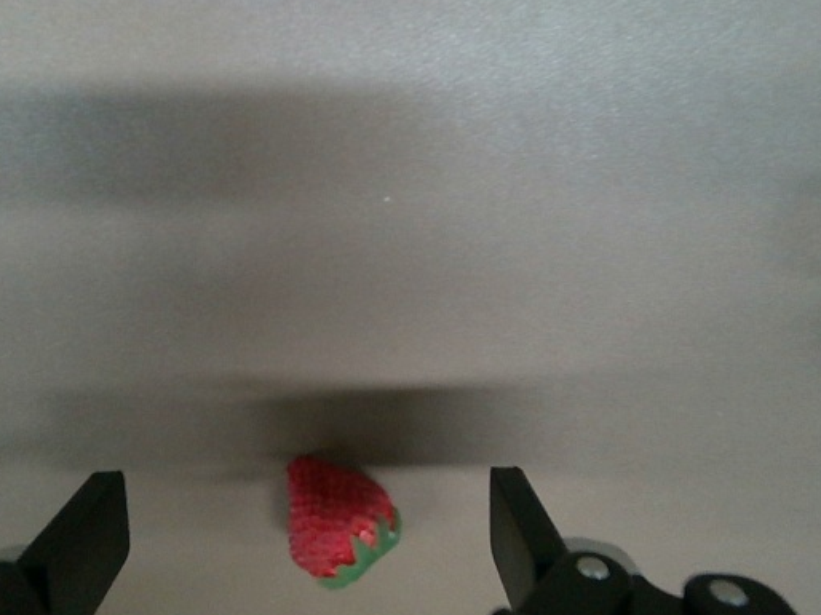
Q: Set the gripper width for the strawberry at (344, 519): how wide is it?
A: 33 mm
